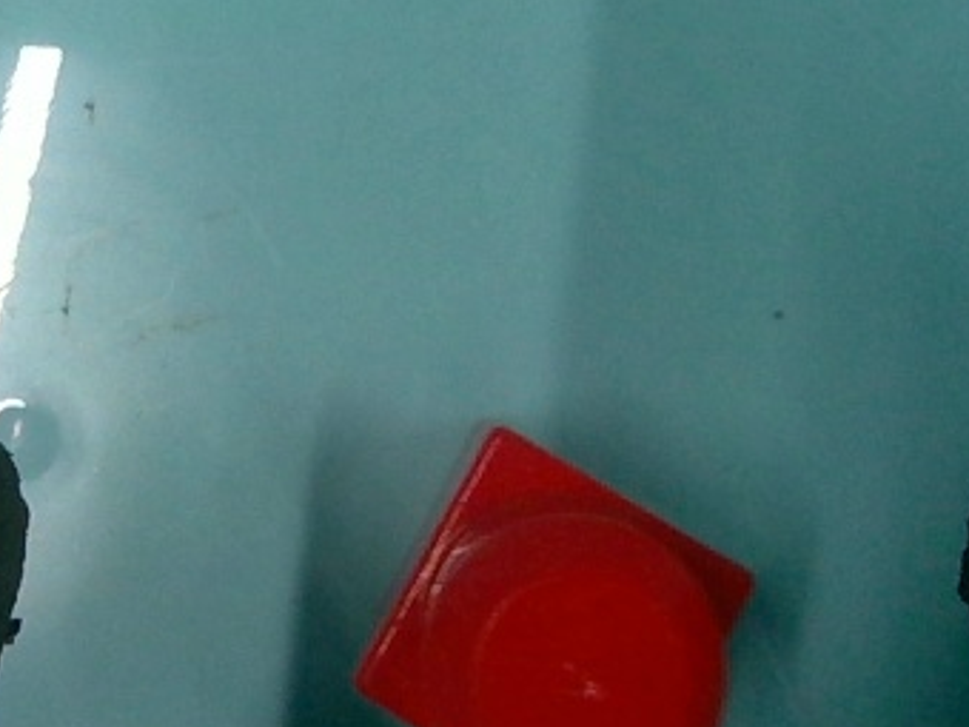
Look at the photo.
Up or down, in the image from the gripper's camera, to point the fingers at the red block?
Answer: Move down in the image.
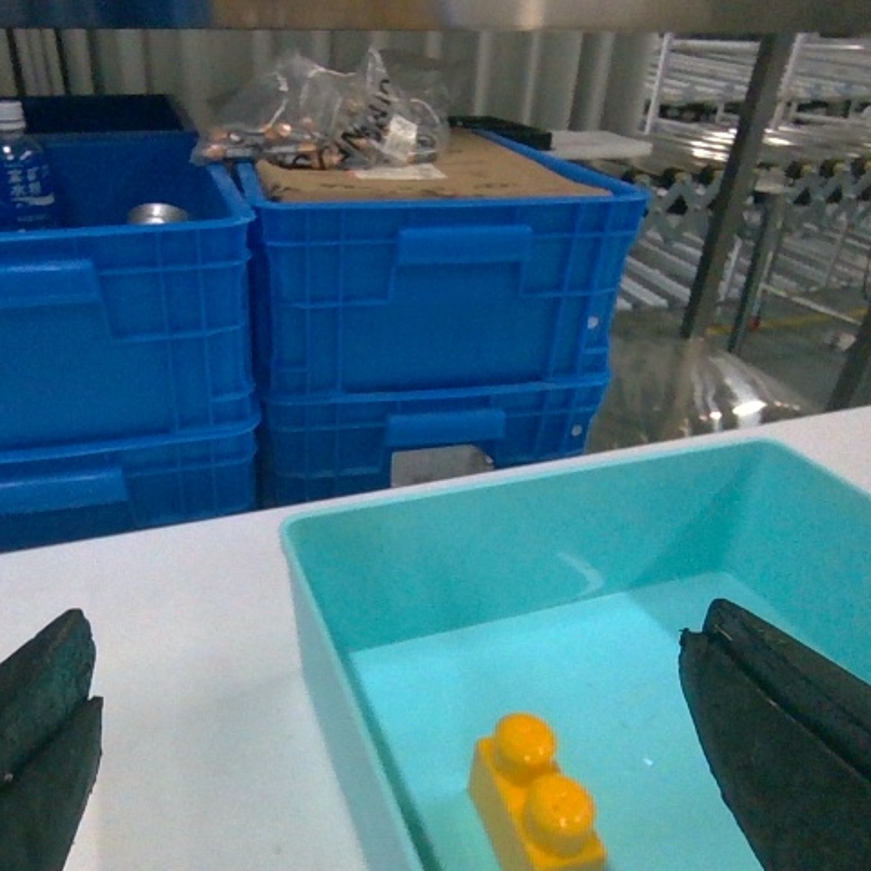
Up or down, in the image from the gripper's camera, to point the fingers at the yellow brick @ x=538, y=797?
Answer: Move down in the image.
